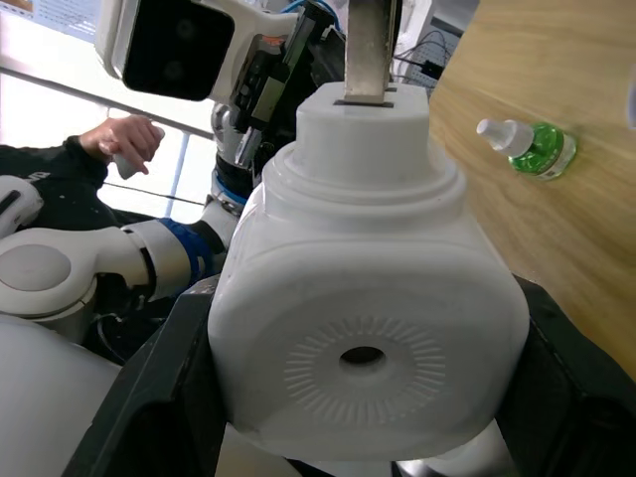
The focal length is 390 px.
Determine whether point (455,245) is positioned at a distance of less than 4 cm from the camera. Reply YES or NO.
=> NO
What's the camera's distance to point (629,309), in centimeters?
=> 25.8
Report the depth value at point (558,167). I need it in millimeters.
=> 328
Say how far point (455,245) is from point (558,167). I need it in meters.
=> 0.330
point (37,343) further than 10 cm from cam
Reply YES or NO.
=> YES
